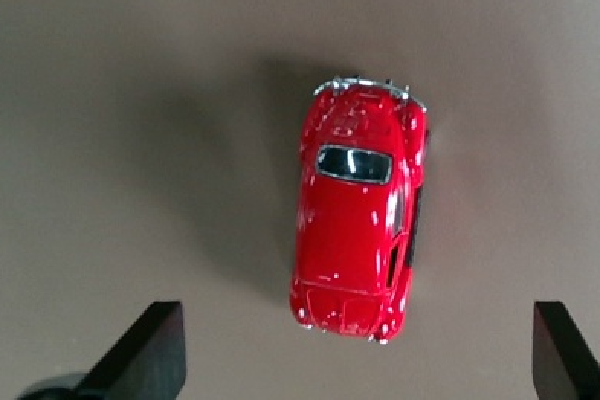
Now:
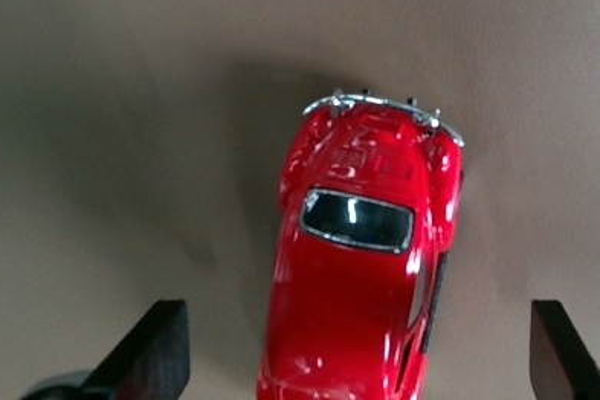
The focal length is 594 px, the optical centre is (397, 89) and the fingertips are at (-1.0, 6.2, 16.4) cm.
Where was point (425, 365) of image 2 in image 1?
[412, 278]
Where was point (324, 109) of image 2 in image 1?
[328, 90]
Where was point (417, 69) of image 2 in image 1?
[398, 54]
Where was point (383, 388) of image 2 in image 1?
[379, 284]
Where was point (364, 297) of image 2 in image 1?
[362, 217]
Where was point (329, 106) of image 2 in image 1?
[331, 88]
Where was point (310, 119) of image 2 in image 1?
[318, 98]
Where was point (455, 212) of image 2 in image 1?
[423, 158]
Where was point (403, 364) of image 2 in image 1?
[392, 265]
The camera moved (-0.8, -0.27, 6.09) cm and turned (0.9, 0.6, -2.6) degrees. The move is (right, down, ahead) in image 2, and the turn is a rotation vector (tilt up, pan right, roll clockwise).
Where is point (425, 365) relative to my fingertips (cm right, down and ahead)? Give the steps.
Same point in image 1: (412, 278)
Lens distortion: small
Corrected for the turn = (412, 278) rotated by (-0.9, -0.6, 2.6) degrees = (397, 289)
Disparity in y = 289 - 365 = -76 px
Pixels from centre = 289 - 89 = 200 px
Depth = (focal length × move down - pixels from centre × move ahead) / disparity = (594 × (-0.27) - 200 × 6.09) / (-76) = (-160.38 - 1218) / (-76) = -1378.38 / (-76) = 18.1 cm
Right of the camera = (x - centre x) × depth / focal length = (425 - 397) × 18.1 / 594 = 0.9 cm
Down from the camera = (y - centre y) × depth / focal length = (365 - 89) × 18.1 / 594 = 8.4 cm
From the fingertips = (right, down, depth) - fingertips = (0.9, 8.4, 18.1) - (-1.0, 6.2, 16.4) = (1.9, 2.2, 1.7) cm
Is that point where the fingertips would close? no
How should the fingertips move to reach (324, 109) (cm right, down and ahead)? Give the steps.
Same point in image 1: (328, 90)
Lens distortion: small
Corrected for the turn = (328, 90) rotated by (-0.9, -0.6, 2.6) degrees = (321, 96)
Disparity in y = 96 - 109 = -13 px
Pixels from centre = 96 - 89 = 7 px
Depth = (focal length × move down - pixels from centre × move ahead) / disparity = (594 × (-0.27) - 7 × 6.09) / (-13) = (-160.38 - 42.63) / (-13) = -203.01 / (-13) = 15.6 cm
Right of the camera = (x - centre x) × depth / focal length = (324 - 397) × 15.6 / 594 = -1.9 cm
Down from the camera = (y - centre y) × depth / focal length = (109 - 89) × 15.6 / 594 = 0.5 cm
From the fingertips = (right, down, depth) - fingertips = (-1.9, 0.5, 15.6) - (-1.0, 6.2, 16.4) = (-0.9, -5.7, -0.8) cm
Is that point where the fingertips would close? no
